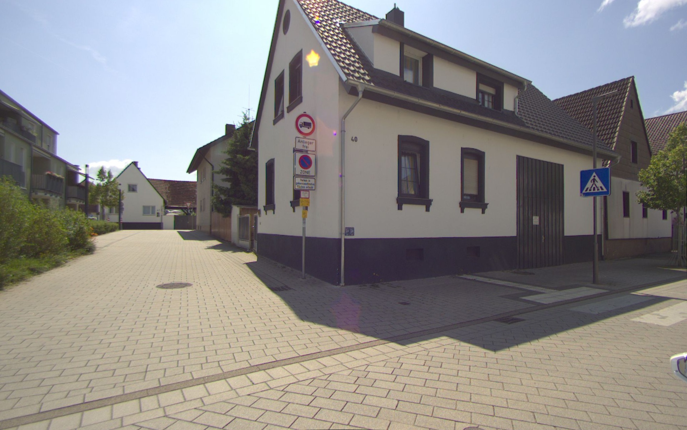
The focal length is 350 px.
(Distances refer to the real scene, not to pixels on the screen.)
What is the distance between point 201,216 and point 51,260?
81.7 ft

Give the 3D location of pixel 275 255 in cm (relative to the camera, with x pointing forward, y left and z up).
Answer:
(1241, 248, -127)

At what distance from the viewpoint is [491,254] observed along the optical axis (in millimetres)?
11908

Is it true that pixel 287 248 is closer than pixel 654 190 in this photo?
Yes

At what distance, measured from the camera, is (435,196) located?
34.2 feet

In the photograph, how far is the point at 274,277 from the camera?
958cm

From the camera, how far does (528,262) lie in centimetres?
1310

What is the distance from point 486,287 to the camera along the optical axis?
8.64 metres

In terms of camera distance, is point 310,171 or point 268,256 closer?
point 310,171

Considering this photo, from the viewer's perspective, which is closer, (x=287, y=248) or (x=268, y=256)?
(x=287, y=248)

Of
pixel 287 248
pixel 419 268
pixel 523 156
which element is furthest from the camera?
pixel 523 156

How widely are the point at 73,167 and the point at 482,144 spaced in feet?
115

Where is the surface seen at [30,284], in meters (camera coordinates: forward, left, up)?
(7.78, 6.98, -1.42)

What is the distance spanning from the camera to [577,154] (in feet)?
50.8

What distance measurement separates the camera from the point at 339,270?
8431 mm

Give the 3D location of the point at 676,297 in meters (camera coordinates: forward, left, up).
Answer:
(7.72, -7.23, -1.69)

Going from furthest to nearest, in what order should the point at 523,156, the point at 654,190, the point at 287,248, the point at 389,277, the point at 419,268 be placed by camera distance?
the point at 654,190, the point at 523,156, the point at 287,248, the point at 419,268, the point at 389,277

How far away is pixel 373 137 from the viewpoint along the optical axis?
9.20 meters

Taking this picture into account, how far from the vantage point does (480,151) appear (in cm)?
1152

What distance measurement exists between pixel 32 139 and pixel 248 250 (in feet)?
68.4

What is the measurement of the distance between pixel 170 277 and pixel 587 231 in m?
16.9

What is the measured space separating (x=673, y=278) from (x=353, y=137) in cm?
1085

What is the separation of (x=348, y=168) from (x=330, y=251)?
2.01m
